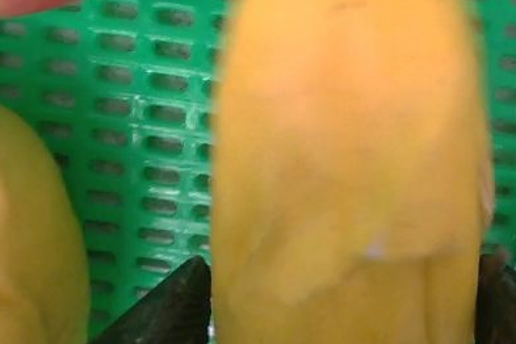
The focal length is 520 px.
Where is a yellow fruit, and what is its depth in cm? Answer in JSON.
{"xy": [351, 212], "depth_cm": 8.2}
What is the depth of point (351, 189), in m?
0.083
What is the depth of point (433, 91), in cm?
8.6
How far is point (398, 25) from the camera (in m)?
0.086
